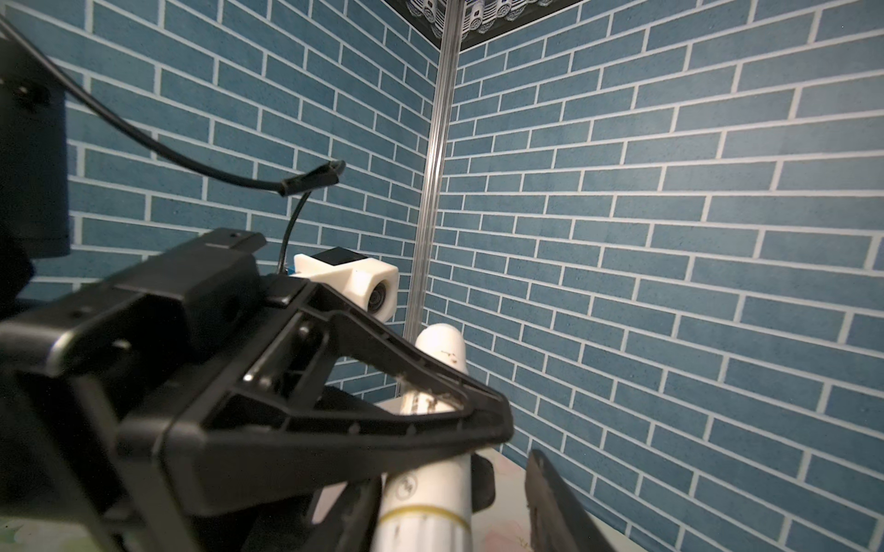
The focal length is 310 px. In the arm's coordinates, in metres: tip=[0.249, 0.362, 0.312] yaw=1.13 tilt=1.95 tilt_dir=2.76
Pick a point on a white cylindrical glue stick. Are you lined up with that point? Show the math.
White cylindrical glue stick: pixel (425, 514)
Where the gripper would land if lowered straight down: (446, 467)
Gap right in the image ≈ -0.006 m
Gap up in the image ≈ -0.018 m
Image right, in the arm's axes = (cos(yaw), sin(yaw)) = (cos(1.13), sin(1.13)) = (0.427, 0.904)
Image up, in the arm's axes = (-sin(yaw), cos(yaw)) = (-0.904, 0.427)
Move = gap right · image right + gap up · image up = -0.006 · (0.427, 0.904) + (-0.018) · (-0.904, 0.427) = (0.014, -0.013) m
New position = tip + move = (0.249, 0.362) + (0.014, -0.013) = (0.263, 0.349) m
Length of the move = √(0.014² + (-0.013)²) = 0.019 m
Lined up (within 0.02 m)? 0.019 < 0.02, so yes
